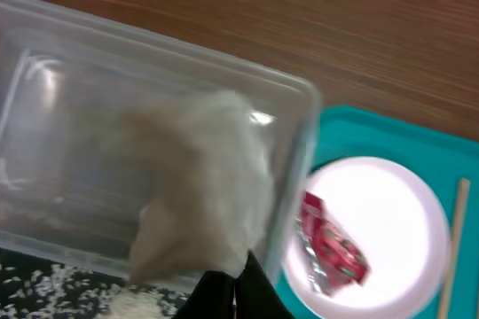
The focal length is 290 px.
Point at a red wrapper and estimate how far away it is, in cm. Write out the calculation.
Pixel: (340, 257)
Endpoints: (314, 195), (348, 283)
Size in pixels = √((348 − 314)² + (283 − 195)²) = 94 px
Real size ≈ 10.8 cm
Depth = focal length × real size / size in pixels = 290 × 10.8 / 94 = 33.3 cm
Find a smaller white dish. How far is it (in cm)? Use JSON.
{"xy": [383, 205], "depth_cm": 32.8}
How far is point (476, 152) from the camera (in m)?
0.338
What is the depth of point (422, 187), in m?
0.316
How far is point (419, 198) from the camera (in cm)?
32.0
